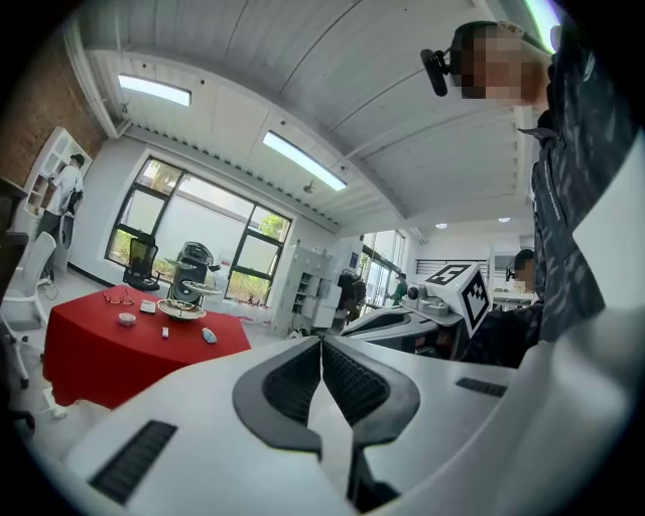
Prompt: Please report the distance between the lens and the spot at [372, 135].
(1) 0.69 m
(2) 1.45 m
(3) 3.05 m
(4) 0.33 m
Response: 2

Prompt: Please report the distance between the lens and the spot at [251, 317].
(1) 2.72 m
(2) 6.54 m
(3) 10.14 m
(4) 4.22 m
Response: 1

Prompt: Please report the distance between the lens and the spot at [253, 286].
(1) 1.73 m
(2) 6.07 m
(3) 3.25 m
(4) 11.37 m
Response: 3

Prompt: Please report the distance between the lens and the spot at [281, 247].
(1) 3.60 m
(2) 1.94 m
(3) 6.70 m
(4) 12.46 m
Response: 1

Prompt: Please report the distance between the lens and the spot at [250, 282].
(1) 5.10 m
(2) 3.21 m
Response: 2

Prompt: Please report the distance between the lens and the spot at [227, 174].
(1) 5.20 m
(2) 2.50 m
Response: 2

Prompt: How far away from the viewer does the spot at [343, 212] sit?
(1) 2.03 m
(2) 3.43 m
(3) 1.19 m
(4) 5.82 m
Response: 2

